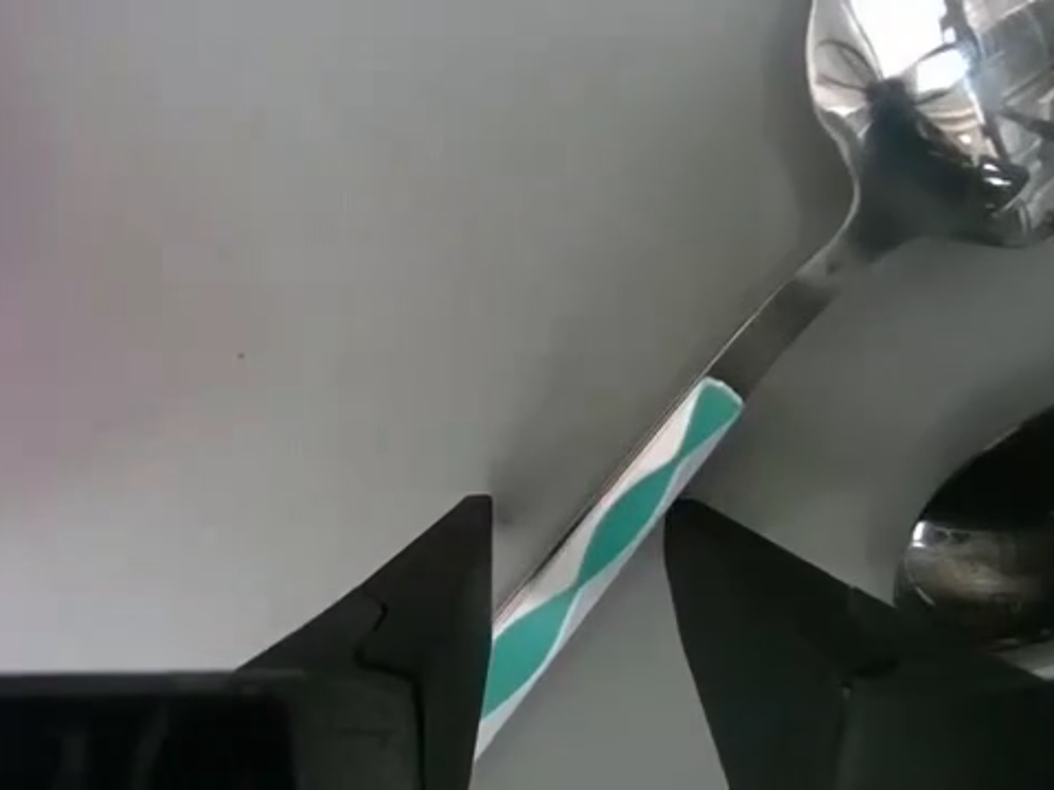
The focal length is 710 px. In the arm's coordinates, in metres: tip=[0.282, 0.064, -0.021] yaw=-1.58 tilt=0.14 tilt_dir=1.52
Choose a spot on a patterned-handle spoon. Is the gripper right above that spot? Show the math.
Patterned-handle spoon: pixel (690, 450)
Where the gripper would land: (585, 525)
Gap right in the image ≈ 0.013 m
Gap up in the image ≈ 0.021 m
Image right, in the arm's axes = (cos(yaw), sin(yaw)) = (cos(-1.58), sin(-1.58)) = (-0.009, -1.000)
Image up, in the arm's axes = (-sin(yaw), cos(yaw)) = (1.000, -0.009)
Move = gap right * image right + gap up * image up = 0.013 * (-0.009, -1.000) + 0.021 * (1.000, -0.009) = (0.021, -0.013) m
New position = tip + move = (0.282, 0.064) + (0.021, -0.013) = (0.303, 0.051) m
Distance to move = sqrt(0.021^2 + (-0.013)^2) = 0.025 m
Lined up (within 0.02 m)? 0.025 >= 0.02, so no
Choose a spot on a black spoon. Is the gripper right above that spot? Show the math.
Black spoon: pixel (1041, 538)
Where the gripper would land: (585, 525)
Gap right in the image ≈ 0.056 m
Gap up in the image ≈ 0.010 m
Image right, in the arm's axes = (cos(yaw), sin(yaw)) = (cos(-1.58), sin(-1.58)) = (-0.009, -1.000)
Image up, in the arm's axes = (-sin(yaw), cos(yaw)) = (1.000, -0.009)
Move = gap right * image right + gap up * image up = 0.056 * (-0.009, -1.000) + 0.010 * (1.000, -0.009) = (0.009, -0.056) m
New position = tip + move = (0.282, 0.064) + (0.009, -0.056) = (0.291, 0.008) m
Distance to move = sqrt(0.009^2 + (-0.056)^2) = 0.057 m
Lined up (within 0.02 m)? 0.057 >= 0.02, so no
